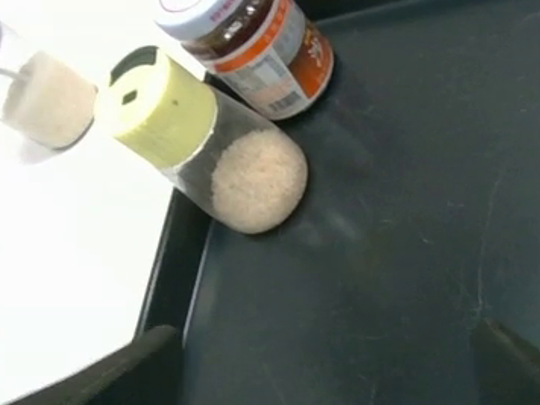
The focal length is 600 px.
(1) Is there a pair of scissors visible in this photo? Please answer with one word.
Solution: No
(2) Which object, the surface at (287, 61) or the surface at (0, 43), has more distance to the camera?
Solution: The surface at (0, 43)
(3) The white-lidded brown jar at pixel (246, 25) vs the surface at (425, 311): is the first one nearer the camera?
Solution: No
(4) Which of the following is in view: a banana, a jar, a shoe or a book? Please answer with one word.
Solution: Jar
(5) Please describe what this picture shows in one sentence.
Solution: A clear container with a yellow lid and pale granular contents stands beside a white-lidded jar with an orange label on a dark, scratched surface, with another container of pale contents on the white area to the left.
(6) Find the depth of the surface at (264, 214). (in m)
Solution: About 0.335 m
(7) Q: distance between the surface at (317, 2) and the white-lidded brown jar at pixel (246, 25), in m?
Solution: About 0.091 m
